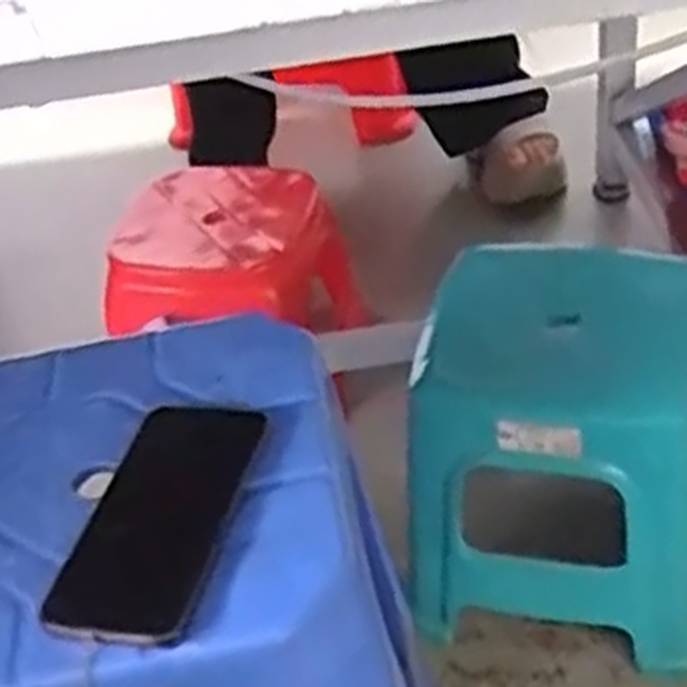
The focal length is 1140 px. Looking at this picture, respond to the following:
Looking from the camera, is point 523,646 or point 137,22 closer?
point 137,22

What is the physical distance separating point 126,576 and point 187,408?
0.134 metres

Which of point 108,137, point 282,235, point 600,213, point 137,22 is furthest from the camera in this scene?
point 108,137

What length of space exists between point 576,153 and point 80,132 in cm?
75.8

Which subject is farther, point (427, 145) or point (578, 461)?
point (427, 145)

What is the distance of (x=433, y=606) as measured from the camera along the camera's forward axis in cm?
102.7

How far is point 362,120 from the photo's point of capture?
1.715 meters

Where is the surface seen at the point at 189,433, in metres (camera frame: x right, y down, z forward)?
(-0.086, 0.051, 0.640)

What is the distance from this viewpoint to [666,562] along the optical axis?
0.909m

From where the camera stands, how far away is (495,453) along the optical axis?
915mm

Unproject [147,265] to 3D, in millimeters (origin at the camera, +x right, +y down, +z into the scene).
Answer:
(-210, -84, 1230)

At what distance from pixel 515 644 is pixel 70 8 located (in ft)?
2.643

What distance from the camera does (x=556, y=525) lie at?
1.062 meters

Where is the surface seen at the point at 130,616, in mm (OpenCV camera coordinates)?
(-103, 132, 547)

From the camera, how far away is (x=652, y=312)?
36.24 inches

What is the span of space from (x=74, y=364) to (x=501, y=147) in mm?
942

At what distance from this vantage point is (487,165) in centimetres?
159.5

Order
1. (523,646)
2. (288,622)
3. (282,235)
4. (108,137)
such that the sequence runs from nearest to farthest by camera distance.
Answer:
(288,622)
(523,646)
(282,235)
(108,137)

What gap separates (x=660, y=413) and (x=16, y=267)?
3.351 ft

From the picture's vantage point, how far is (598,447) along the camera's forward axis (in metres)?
0.861

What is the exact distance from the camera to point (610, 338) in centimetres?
90.9

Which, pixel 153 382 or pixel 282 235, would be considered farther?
pixel 282 235

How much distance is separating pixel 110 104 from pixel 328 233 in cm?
57.2
